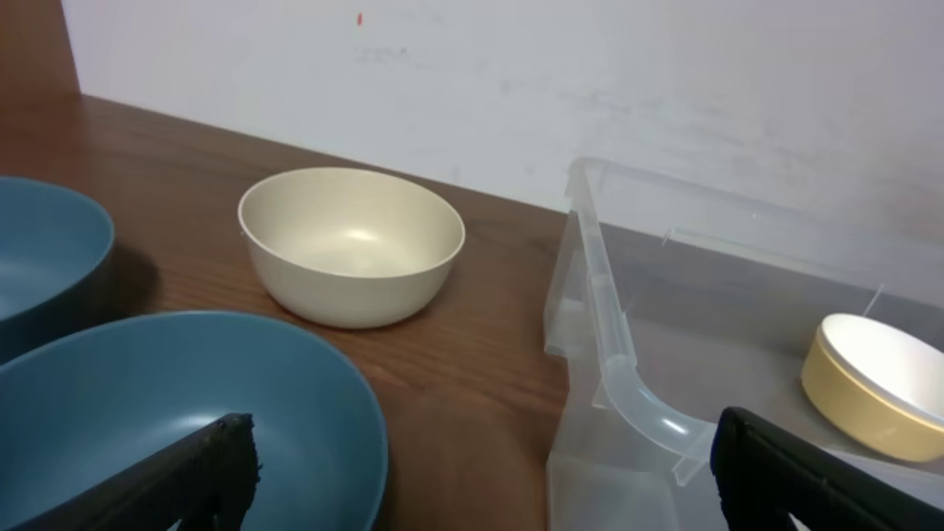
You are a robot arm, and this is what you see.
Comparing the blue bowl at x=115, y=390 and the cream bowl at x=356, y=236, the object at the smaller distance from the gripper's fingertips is the blue bowl.
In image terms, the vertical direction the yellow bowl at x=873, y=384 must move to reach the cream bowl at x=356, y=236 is up.
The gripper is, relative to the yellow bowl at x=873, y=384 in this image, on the left.
